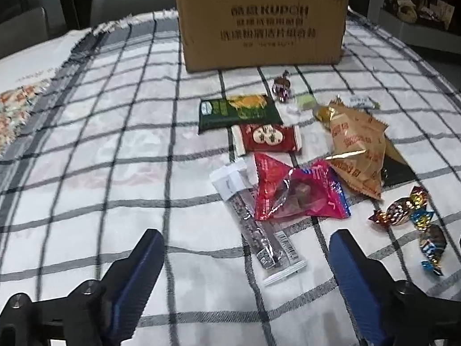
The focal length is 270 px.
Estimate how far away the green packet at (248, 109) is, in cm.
30.5
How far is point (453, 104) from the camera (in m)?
0.335
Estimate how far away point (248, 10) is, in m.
0.313
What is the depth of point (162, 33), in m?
0.510
